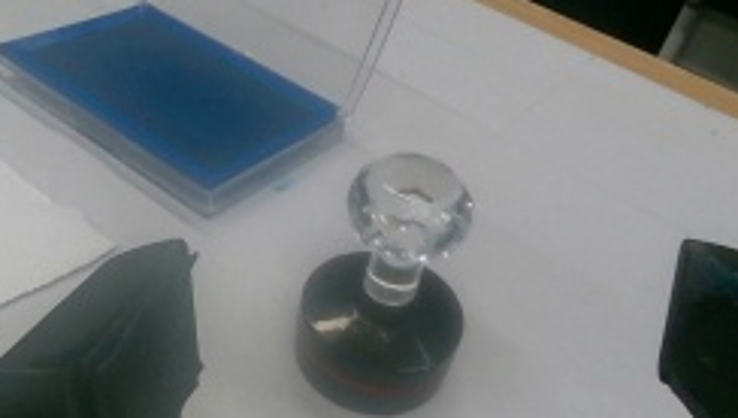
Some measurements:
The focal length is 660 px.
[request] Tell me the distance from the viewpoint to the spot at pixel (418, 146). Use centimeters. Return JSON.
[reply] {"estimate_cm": 32.7}
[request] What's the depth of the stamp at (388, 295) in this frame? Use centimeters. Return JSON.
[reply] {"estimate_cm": 19.6}
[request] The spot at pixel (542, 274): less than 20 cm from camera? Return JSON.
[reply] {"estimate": false}
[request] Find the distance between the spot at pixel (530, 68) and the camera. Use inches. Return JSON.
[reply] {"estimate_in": 16.6}
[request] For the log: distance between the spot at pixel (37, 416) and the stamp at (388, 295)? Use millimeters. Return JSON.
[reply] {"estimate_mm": 138}
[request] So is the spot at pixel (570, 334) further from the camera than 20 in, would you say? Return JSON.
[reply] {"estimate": false}
